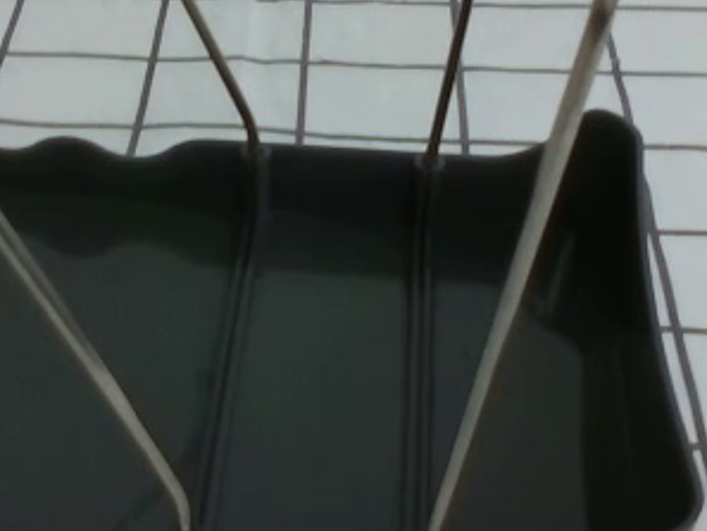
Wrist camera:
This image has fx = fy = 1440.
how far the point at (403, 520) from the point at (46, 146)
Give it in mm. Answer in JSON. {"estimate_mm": 155}
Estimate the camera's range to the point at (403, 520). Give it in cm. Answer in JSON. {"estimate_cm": 32.4}
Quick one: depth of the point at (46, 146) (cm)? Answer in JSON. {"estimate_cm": 40.4}
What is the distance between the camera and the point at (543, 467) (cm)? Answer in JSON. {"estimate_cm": 33.9}
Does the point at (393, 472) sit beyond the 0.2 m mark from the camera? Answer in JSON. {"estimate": true}
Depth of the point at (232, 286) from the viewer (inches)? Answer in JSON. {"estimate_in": 14.9}
